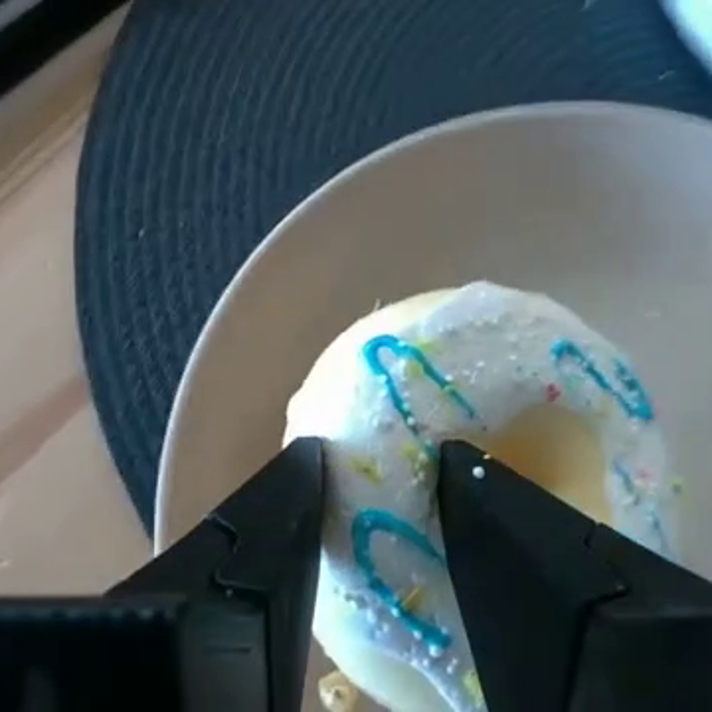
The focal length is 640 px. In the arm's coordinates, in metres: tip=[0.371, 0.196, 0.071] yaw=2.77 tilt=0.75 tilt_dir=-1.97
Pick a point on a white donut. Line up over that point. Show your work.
White donut: at (507, 396)
Going straight down, the gripper lands at: (392, 473)
Error right in the picture ≈ 0.020 m
Error up in the picture ≈ 0.012 m
Picture right, in the arm's axes = (cos(yaw), sin(yaw)) = (cos(2.77), sin(2.77)) = (-0.932, 0.363)
Picture up, in the arm's axes = (-sin(yaw), cos(yaw)) = (-0.363, -0.932)
Move = error right × picture right + error up × picture up = 0.020 × (-0.932, 0.363) + 0.012 × (-0.363, -0.932) = (-0.023, -0.004) m
New position = tip + move = (0.371, 0.196) + (-0.023, -0.004) = (0.348, 0.192) m
Distance to move = √((-0.023)² + (-0.004)²) = 0.023 m
Already lined up (within 0.02 m)? 0.023 ≥ 0.02, so no
